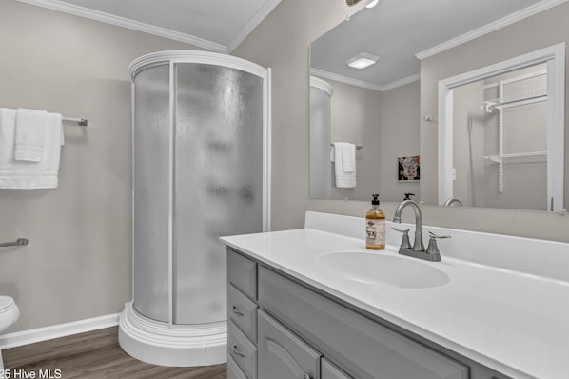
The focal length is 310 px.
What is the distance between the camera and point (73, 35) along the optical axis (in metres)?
2.27

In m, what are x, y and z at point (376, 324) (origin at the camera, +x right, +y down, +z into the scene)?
(0.20, 0.30, 0.67)

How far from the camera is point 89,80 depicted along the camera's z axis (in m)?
2.31

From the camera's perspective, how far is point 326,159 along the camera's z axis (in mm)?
1682

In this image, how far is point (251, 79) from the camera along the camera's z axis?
83.9 inches

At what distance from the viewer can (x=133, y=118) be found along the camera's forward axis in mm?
2176

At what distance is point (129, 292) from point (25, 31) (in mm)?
2055

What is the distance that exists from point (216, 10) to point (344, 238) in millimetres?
1941

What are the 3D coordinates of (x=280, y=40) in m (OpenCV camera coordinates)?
(-0.03, -1.02, 2.08)

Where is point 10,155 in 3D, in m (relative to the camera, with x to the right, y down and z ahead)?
(-1.75, -0.22, 1.93)

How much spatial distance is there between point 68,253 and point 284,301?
6.73 ft

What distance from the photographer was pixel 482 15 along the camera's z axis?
1.03 metres

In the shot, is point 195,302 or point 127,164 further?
point 127,164

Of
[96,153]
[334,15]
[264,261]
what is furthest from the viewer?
[96,153]

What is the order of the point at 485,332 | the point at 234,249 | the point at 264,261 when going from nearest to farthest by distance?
the point at 485,332, the point at 264,261, the point at 234,249

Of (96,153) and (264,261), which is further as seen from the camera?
(96,153)

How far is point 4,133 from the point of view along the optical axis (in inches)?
75.8

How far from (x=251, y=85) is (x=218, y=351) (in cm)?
176

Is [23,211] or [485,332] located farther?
[23,211]

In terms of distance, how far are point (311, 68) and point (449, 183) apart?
3.39 ft

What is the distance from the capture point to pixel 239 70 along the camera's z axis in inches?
80.9

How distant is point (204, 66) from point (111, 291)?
6.14ft

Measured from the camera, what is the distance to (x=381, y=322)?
2.18ft
